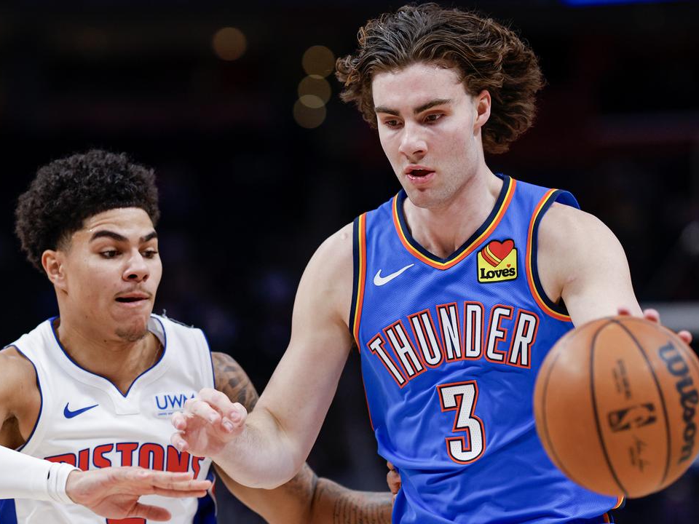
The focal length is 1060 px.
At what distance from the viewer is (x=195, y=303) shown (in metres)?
13.0

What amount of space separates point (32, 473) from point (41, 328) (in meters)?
0.80

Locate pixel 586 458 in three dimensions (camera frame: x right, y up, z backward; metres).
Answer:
(0.56, -0.47, -2.52)

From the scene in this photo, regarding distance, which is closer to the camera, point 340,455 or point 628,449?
point 628,449

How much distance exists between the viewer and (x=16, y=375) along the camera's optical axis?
345cm

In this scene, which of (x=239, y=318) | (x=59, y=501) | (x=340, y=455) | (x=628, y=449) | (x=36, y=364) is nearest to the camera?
(x=628, y=449)

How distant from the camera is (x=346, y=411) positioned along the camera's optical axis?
11203 millimetres

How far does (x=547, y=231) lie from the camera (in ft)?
10.1

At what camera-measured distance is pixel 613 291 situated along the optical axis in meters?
2.90

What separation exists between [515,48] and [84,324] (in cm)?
169

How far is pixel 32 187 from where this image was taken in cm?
373

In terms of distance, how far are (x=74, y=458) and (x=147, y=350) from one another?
1.53ft

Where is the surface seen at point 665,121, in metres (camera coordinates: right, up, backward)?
(4.44, 1.97, -14.91)

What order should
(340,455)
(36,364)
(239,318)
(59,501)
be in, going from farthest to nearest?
(239,318), (340,455), (36,364), (59,501)

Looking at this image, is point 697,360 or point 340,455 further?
point 340,455

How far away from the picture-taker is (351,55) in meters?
3.46

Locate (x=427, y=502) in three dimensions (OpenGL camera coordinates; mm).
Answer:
(231, -710, -3123)

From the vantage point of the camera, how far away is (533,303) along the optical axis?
9.99ft

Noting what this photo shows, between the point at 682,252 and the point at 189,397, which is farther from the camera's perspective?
the point at 682,252

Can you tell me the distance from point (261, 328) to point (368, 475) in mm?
3264

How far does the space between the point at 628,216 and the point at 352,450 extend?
5.53 metres

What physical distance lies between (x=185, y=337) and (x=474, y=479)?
1.24 metres

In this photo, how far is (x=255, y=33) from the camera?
49.7ft
